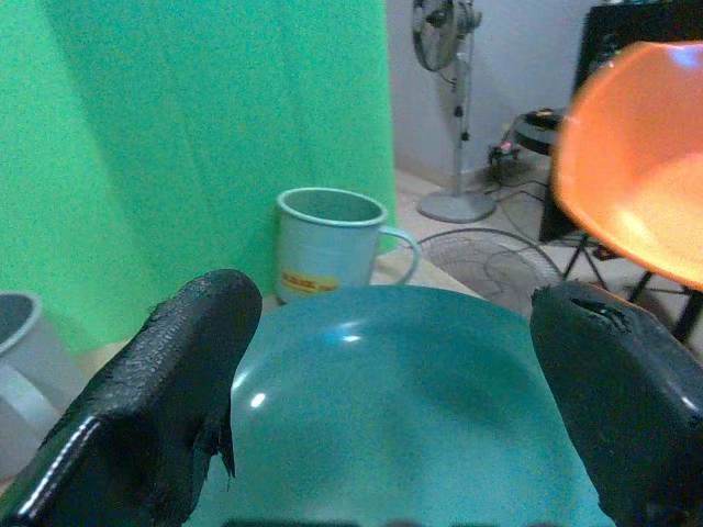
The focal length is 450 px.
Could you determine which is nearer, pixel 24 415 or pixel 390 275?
pixel 24 415

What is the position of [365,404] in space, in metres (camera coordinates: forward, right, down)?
(0.259, 0.006, 0.081)

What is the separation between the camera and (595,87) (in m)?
0.277

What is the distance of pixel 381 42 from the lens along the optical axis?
355 mm

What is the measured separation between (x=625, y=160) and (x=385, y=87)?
19.0 cm

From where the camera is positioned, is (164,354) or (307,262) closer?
(164,354)

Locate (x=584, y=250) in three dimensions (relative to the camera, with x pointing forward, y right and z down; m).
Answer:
(1.544, 0.788, -0.044)

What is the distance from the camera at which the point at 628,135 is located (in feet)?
0.928

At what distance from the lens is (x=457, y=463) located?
22.3cm

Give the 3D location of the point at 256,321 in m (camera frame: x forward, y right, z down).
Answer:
(0.102, -0.022, 0.013)

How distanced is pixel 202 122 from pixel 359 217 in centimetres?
13.9

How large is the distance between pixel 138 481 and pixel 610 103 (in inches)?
12.37

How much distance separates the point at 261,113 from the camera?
335 mm

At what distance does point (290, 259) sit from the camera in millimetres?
339

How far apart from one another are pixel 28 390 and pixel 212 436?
211 millimetres

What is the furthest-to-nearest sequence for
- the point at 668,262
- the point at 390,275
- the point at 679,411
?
the point at 390,275
the point at 668,262
the point at 679,411

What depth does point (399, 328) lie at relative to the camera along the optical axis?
0.297 metres

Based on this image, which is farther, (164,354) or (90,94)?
(90,94)

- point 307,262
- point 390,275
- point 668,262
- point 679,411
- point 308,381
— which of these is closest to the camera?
point 679,411

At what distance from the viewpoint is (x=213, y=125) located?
323 mm

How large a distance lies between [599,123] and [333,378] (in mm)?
224

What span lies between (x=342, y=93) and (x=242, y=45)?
0.084m

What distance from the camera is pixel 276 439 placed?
23.7 centimetres
